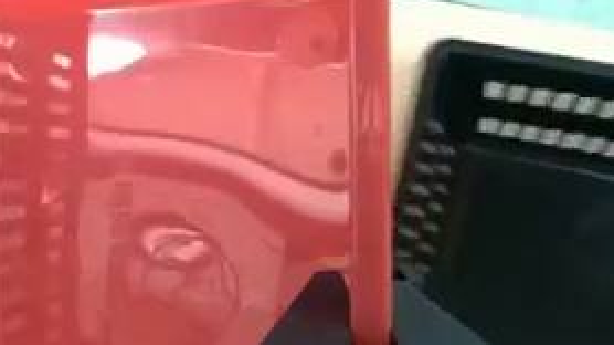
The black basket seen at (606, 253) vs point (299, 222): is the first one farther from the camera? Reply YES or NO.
YES
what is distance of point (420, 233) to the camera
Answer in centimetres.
About 25.0 centimetres
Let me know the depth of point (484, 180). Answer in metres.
About 0.258 metres
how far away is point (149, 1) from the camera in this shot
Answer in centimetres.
About 17.5 centimetres
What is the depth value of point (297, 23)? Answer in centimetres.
About 16.8 centimetres
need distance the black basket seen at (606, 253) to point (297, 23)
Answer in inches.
About 5.6 inches
